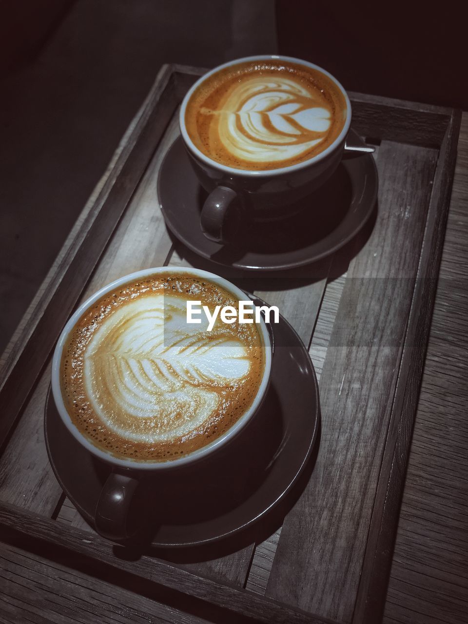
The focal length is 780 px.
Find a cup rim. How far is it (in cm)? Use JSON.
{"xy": [193, 454], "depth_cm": 36.0}
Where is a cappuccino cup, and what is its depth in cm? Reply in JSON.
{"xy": [156, 378], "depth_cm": 38.6}
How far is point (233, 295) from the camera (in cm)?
39.8
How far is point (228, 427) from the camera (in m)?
0.37
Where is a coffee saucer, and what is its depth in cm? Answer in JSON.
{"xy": [214, 476], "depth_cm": 39.7}
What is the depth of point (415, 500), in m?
0.39
